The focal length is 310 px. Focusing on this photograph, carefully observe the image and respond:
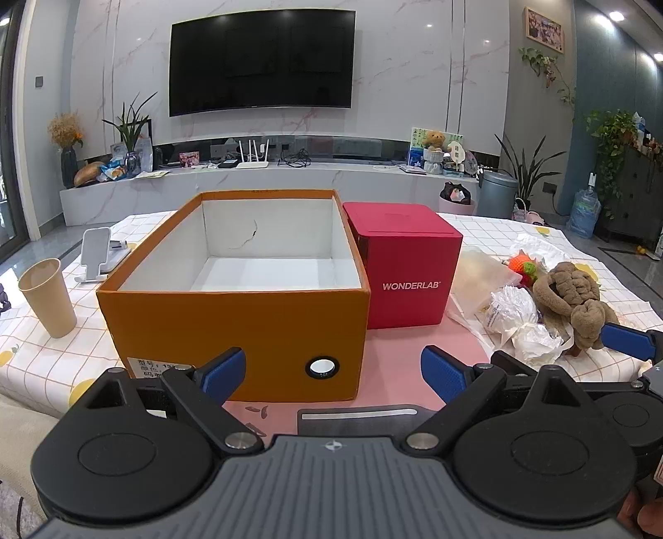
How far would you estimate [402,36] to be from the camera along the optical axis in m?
1.523

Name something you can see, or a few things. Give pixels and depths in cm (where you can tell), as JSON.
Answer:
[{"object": "orange cardboard box", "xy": [232, 315], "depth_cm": 19.6}, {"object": "white phone stand", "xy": [97, 253], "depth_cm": 38.5}, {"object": "red WONDERLAB box", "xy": [410, 274], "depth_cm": 29.9}, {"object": "paper cup", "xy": [48, 297]}]

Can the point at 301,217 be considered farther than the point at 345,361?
Yes

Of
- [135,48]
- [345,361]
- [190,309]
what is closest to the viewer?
[190,309]

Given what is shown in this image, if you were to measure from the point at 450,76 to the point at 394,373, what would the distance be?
7.003ft

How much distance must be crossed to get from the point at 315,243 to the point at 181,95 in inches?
71.53

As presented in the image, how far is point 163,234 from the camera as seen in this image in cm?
29.3

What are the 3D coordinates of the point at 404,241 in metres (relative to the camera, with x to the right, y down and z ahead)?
(0.065, -0.033, 0.279)

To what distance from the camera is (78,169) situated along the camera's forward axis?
173.2 cm

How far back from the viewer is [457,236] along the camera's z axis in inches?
11.23

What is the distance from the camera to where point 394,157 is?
1.970m

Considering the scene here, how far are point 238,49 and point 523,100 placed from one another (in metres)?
2.038

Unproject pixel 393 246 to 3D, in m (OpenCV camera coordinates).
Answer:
(0.056, -0.027, 0.280)

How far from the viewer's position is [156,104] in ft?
5.356

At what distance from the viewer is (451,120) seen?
5.992ft

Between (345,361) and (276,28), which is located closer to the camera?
(345,361)

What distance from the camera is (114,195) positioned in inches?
65.66

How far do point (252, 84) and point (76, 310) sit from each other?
175.7cm
